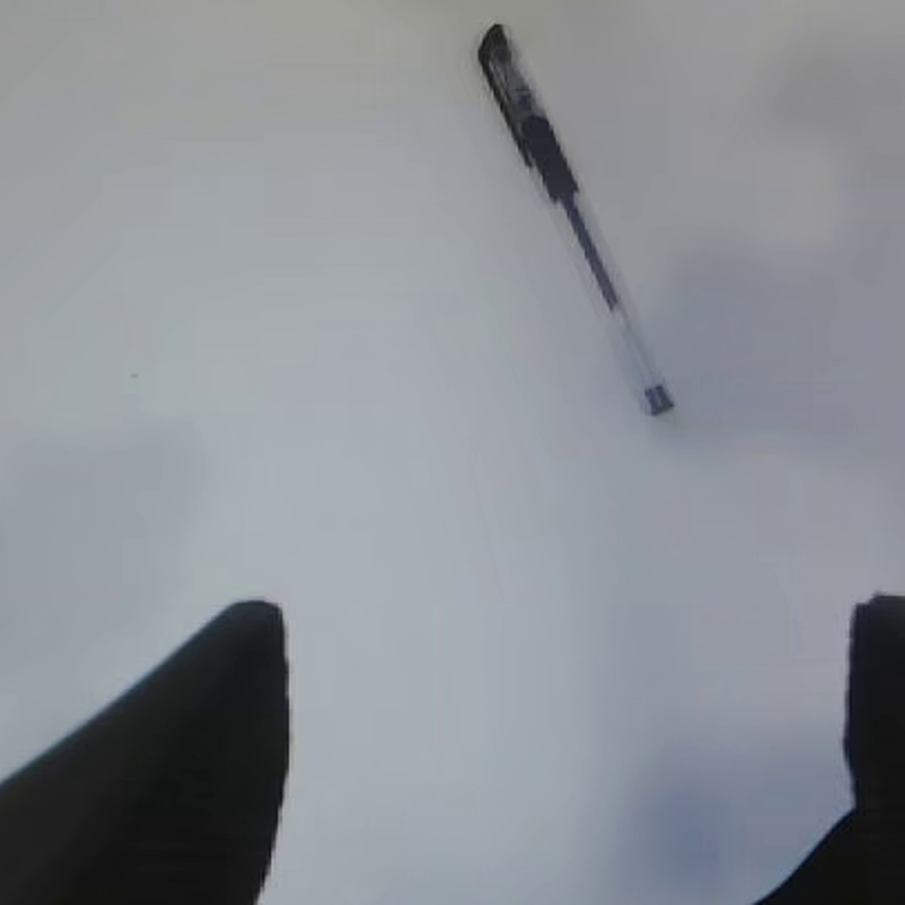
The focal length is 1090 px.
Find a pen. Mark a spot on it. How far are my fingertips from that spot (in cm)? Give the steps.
Where the fingertips would meet: pixel (571, 676), depth ~ 12.0 cm
Pen: pixel (528, 123), depth ~ 38.3 cm
Ahead = object depth - fingertip depth = 38.3 - 12.0 = 26.3 cm
Right of the fingertips ~ -1.0 cm
Down from the fingertips ~ -12.5 cm
Distance = sqrt(ahead**2 + right**2 + down**2) = sqrt(26.3**2 + (-1.0)**2 + (-12.5)**2) = 29.1 cm
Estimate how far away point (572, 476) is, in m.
0.364
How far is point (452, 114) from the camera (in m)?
0.389
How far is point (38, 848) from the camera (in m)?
0.073
